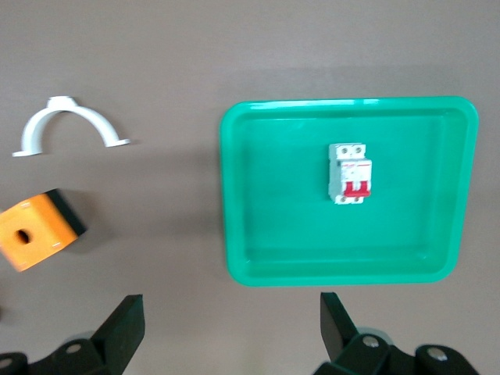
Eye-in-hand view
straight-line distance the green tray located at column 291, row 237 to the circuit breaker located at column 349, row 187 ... 131 mm.
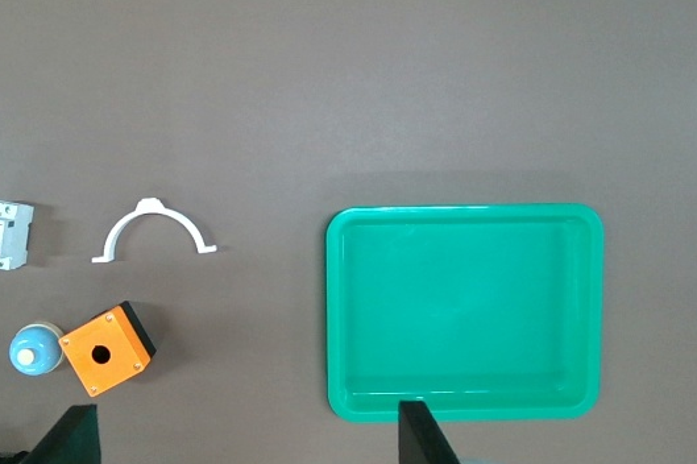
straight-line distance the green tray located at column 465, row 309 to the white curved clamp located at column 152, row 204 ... 410 mm.
